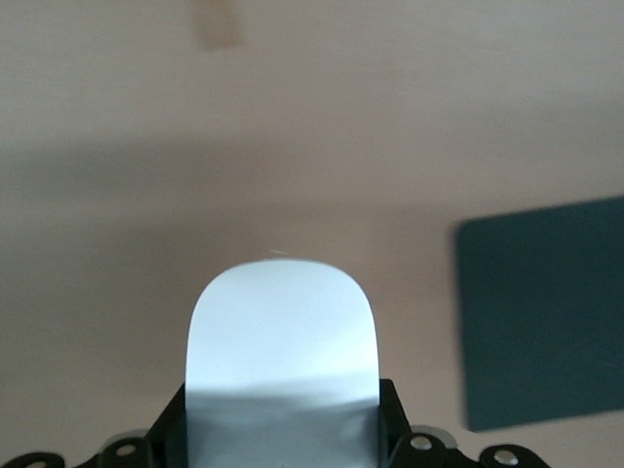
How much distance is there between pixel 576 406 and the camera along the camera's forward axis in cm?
32.5

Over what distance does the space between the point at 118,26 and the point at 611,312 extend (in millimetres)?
353

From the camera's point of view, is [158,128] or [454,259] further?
[454,259]

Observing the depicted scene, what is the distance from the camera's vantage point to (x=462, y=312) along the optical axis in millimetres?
299

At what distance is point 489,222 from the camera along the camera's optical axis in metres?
0.28

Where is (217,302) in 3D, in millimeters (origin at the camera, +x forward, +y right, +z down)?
(144, -30, 22)

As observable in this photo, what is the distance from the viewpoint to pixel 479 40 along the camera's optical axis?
0.806 feet

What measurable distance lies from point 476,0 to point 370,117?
0.272ft

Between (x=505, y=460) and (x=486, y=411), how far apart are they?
24.8 centimetres

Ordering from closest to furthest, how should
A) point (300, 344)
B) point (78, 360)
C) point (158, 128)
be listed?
point (300, 344)
point (158, 128)
point (78, 360)

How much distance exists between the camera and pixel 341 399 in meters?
0.14

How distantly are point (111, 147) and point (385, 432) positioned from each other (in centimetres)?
21.8

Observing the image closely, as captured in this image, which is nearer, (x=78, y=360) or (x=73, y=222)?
(x=73, y=222)

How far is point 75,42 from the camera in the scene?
9.49 inches

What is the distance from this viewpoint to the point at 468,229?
281 mm

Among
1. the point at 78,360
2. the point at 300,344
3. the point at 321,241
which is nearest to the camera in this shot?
the point at 300,344

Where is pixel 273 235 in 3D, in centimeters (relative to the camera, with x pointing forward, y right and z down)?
(27.8, -2.4, 0.1)

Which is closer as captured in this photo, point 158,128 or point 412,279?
point 158,128

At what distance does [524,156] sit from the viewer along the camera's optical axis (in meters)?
0.27

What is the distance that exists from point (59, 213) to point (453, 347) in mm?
266

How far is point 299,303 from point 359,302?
0.02m

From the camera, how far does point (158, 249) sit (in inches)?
10.97

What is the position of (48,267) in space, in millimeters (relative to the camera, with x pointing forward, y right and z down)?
(280, -164, 21)
